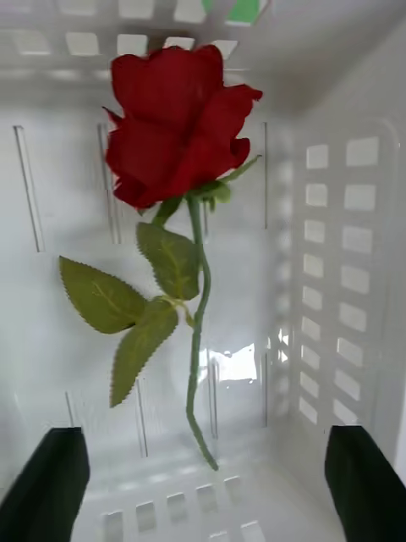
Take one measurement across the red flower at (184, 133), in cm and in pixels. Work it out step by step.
True size: about 5.9 cm
Edges: (180, 47), (187, 190)
Apparent size = sqrt((187 - 180)^2 + (190 - 47)^2) = 143 px
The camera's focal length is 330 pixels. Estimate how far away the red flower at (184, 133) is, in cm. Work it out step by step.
Depth = focal length * true size / apparent size = 330 * 5.9 / 143 = 13.6 cm
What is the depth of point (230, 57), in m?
0.183
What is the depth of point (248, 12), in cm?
14.1
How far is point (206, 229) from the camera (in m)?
0.232
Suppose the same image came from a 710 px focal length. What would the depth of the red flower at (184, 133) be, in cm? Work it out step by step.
Depth = focal length * true size / apparent size = 710 * 5.9 / 143 = 29.3 cm
